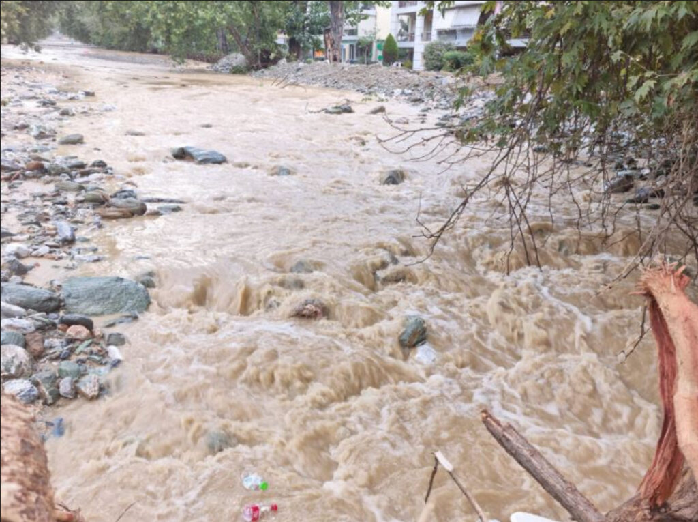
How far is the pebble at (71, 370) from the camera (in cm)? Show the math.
Opposite edges: (57, 369), (82, 369)
Real size ≈ 16.3 cm
Apparent size = 82 - 57 = 25 px
Focal length ≈ 570 px
Distance from the camera = focal length * real size / apparent size = 570 * 16.3 / 25 = 371.6 cm
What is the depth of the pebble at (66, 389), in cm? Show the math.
Opposite edges: (67, 376), (67, 399)
Real size ≈ 13.8 cm
Apparent size = 399 - 376 = 23 px
Distance from the camera = focal length * real size / apparent size = 570 * 13.8 / 23 = 342.0 cm
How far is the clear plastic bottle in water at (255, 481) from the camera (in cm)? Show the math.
Opposite edges: (242, 482), (268, 483)
Real size ≈ 14.0 cm
Apparent size = sqrt((268 - 242)^2 + (483 - 482)^2) = 26 px
Distance from the camera = focal length * real size / apparent size = 570 * 14.0 / 26 = 306.9 cm
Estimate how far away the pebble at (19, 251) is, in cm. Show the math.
Opposite edges: (5, 247), (30, 253)
Real size ≈ 23.7 cm
Apparent size = sqrt((30 - 5)^2 + (253 - 247)^2) = 26 px
Distance from the camera = focal length * real size / apparent size = 570 * 23.7 / 26 = 519.6 cm
